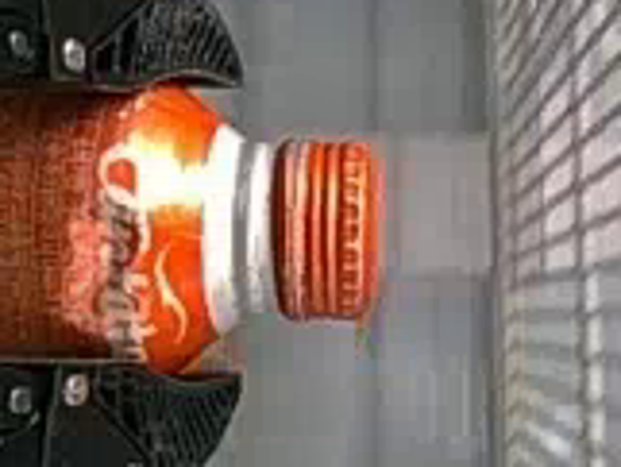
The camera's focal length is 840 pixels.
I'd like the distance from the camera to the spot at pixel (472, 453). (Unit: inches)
Roughly 19.9 inches.
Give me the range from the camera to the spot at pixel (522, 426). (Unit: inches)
It's roughly 18.2 inches from the lens.
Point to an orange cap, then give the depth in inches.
(329, 229), 6.0 inches
